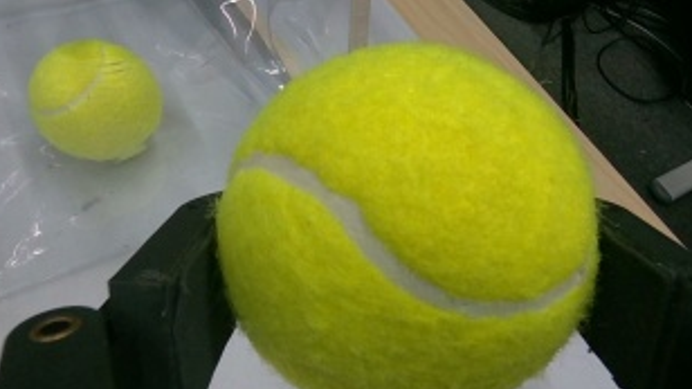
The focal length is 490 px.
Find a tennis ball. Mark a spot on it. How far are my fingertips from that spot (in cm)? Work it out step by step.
Where the fingertips would meet: pixel (395, 223), depth ≈ 11.2 cm
Tennis ball: pixel (93, 86), depth ≈ 24.5 cm
Forward = object depth − fingertip depth = 24.5 − 11.2 = 13.3 cm
Right of the fingertips ≈ -14.2 cm
Down from the fingertips ≈ -6.1 cm
Distance = √(forward² + right² + down²) = √(13.3² + (-14.2)² + (-6.1)²) = 20.4 cm
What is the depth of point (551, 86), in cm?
140.1
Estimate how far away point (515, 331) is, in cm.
6.4
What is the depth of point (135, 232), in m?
0.27
